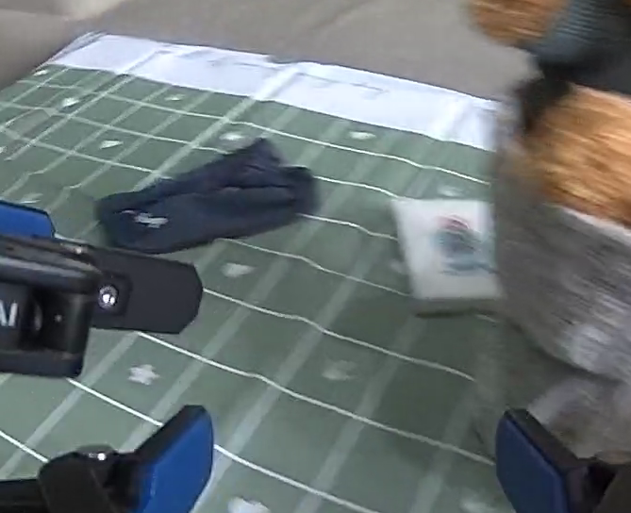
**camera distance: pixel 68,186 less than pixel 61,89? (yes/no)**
Yes

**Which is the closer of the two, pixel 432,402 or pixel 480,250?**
pixel 432,402

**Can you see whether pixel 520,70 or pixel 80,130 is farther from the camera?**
pixel 520,70

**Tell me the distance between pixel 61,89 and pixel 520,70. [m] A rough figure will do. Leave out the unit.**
0.47

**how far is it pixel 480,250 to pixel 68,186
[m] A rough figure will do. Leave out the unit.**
0.31

